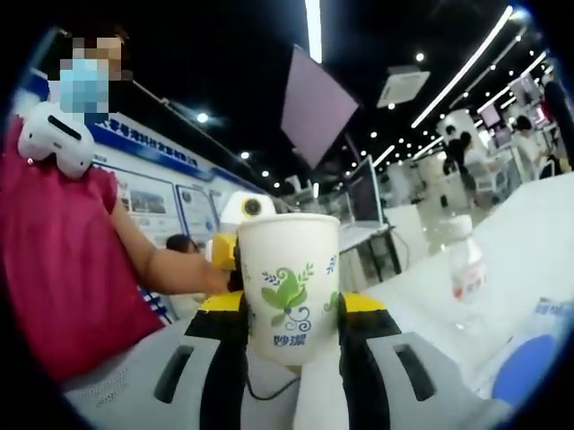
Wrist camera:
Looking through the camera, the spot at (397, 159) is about four hundred sixty-six centimetres away.
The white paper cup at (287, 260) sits nine centimetres from the camera.
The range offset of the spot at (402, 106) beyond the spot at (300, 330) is three hundred thirty-one centimetres.
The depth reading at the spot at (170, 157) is one hundred ninety-three centimetres.
